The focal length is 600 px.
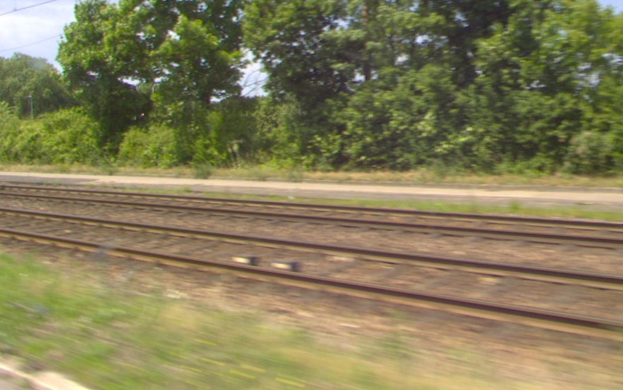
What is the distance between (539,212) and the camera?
422 inches

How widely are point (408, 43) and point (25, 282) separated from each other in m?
20.5

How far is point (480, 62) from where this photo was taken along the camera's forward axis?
60.5ft

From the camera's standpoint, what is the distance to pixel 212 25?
28.3 metres

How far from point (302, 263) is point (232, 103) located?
21993 millimetres

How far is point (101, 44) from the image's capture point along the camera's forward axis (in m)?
35.2

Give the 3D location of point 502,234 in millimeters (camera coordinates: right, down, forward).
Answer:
(2803, 569, 8635)

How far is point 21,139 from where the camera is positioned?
43.3 meters

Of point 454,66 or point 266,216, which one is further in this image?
point 454,66

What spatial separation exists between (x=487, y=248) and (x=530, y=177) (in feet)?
32.9

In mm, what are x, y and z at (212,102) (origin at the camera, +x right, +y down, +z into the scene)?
(-4811, -4458, 31079)

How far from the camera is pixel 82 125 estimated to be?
3786 centimetres

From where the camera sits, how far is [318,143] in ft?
78.3

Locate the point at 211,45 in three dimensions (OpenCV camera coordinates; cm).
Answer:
(-432, -634, 2754)

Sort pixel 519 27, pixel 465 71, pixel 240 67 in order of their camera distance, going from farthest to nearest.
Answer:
pixel 240 67 > pixel 465 71 > pixel 519 27

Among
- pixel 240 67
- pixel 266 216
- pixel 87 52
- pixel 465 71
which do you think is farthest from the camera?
pixel 87 52

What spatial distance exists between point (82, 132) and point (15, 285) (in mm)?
33553

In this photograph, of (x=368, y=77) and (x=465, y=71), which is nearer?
(x=465, y=71)

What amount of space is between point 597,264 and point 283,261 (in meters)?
3.72

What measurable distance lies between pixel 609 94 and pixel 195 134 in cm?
1940

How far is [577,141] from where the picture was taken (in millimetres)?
16462

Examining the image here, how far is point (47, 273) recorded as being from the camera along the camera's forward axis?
704cm

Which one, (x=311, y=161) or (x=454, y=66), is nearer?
(x=454, y=66)
